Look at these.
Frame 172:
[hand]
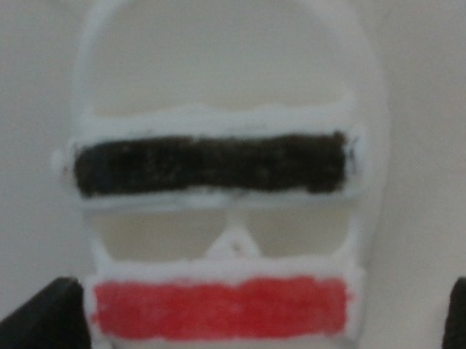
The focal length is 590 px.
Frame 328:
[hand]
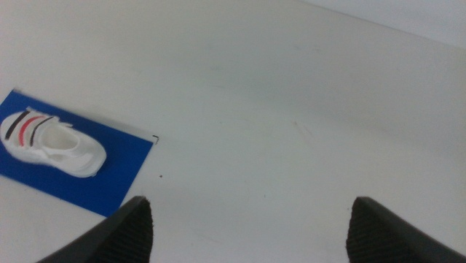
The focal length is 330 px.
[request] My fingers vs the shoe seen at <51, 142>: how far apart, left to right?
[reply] 209 mm left.
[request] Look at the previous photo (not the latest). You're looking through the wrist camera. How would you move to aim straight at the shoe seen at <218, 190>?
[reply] 9 mm left / 38 mm up.
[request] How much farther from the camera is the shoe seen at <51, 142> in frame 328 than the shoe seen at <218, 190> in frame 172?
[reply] 284 mm.
